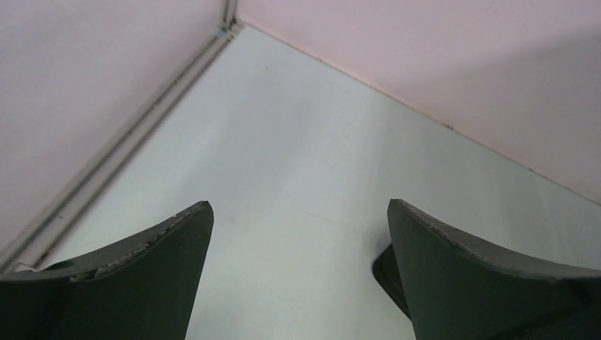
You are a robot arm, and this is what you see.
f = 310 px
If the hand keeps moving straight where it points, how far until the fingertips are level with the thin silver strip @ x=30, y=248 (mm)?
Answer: About 89mm.
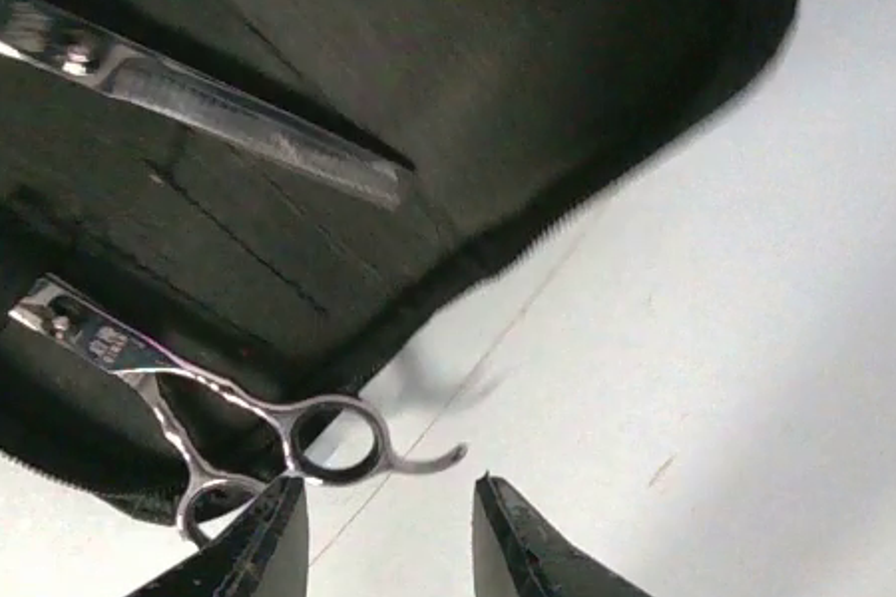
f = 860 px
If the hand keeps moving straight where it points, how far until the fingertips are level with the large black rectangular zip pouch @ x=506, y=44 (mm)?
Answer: About 83mm.
